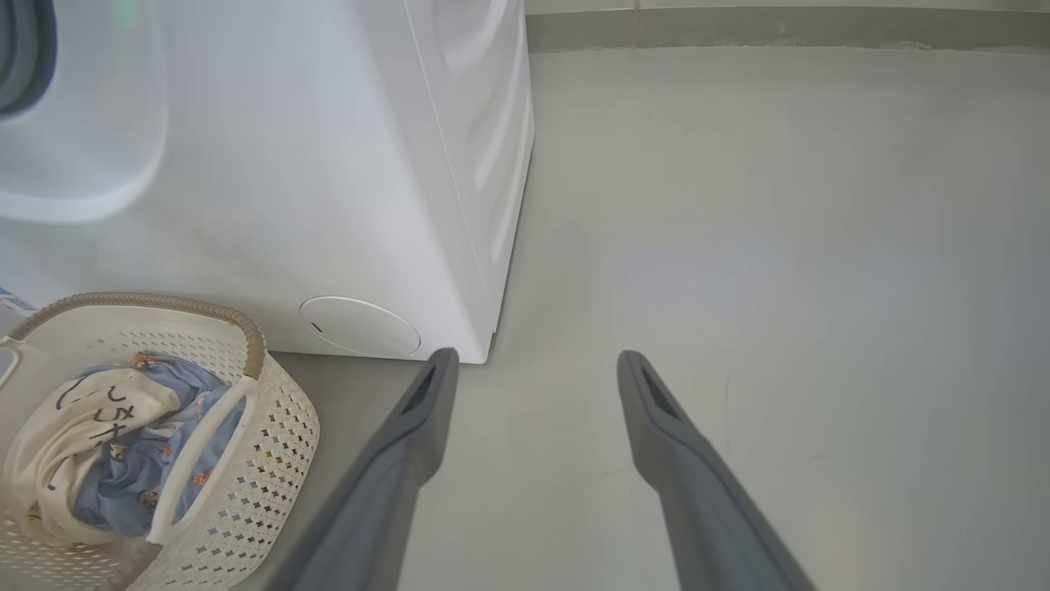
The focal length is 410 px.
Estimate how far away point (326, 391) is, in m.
0.402
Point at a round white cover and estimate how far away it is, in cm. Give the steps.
Position in the image: (360, 327)
Endpoints: (299, 313), (421, 342)
Apparent size = sqrt((421 - 299)^2 + (342 - 313)^2) = 125 px
Actual size: about 10.4 cm
Distance = focal length * actual size / apparent size = 410 * 10.4 / 125 = 34.1 cm
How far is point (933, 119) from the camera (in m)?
0.570
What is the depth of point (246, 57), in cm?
16.5
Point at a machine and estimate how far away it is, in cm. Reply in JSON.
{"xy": [287, 165], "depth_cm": 21.1}
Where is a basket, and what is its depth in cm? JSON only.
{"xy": [262, 484], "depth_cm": 29.1}
